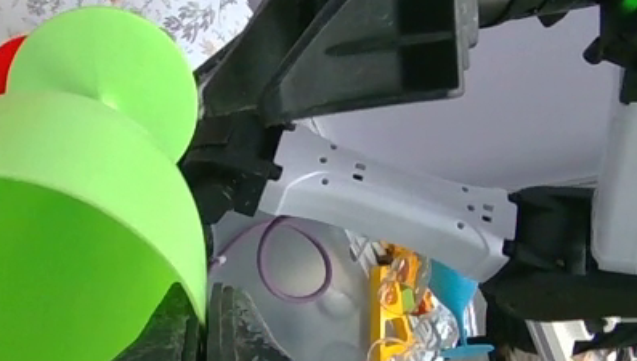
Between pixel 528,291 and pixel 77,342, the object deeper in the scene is pixel 528,291.
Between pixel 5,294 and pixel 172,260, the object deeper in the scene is pixel 5,294.
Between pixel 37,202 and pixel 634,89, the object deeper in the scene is pixel 634,89.
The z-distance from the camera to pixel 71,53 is 9.8 inches.
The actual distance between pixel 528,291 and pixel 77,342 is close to 17.6 inches.
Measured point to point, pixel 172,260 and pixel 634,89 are 13.1 inches apart.
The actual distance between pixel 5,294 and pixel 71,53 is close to 4.8 inches.
